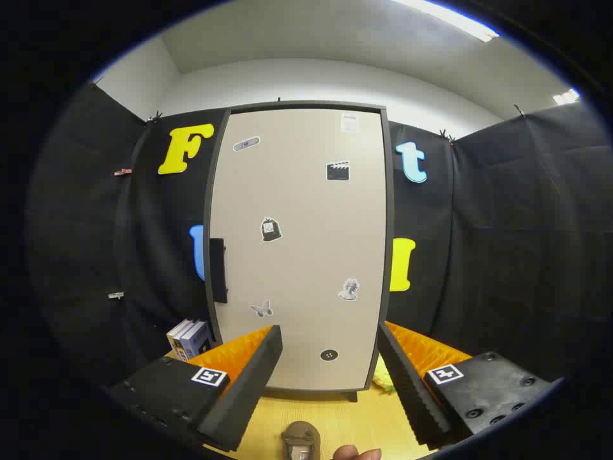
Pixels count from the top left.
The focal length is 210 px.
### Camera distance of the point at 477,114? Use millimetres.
1021 millimetres

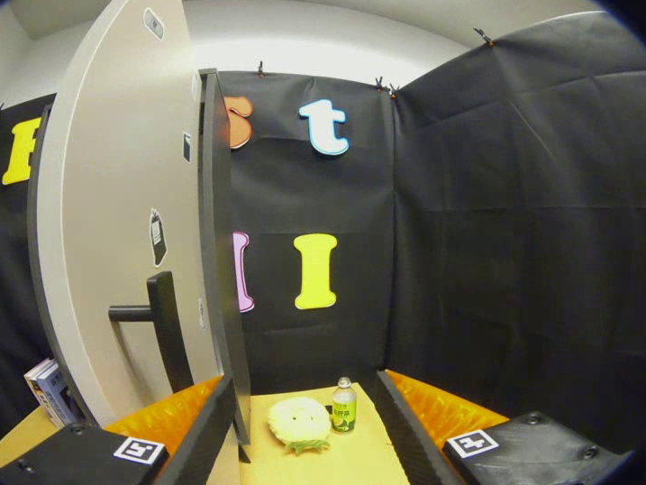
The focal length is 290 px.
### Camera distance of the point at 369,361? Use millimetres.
1158 millimetres

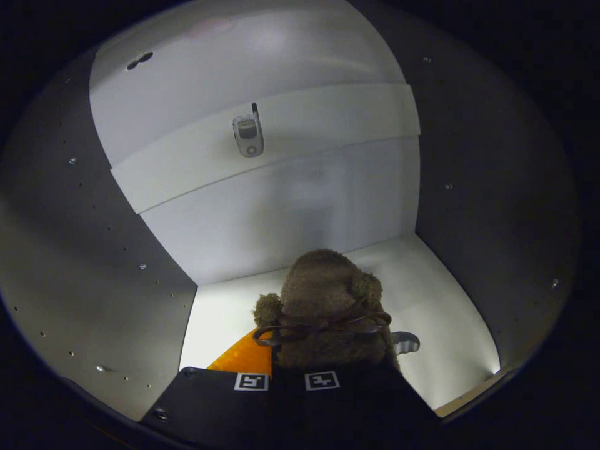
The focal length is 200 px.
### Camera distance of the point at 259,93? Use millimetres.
141 millimetres

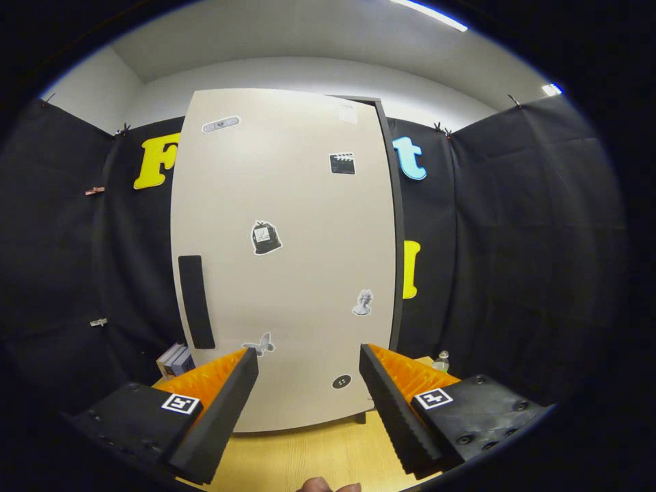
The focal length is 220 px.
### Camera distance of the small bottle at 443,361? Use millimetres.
547 millimetres

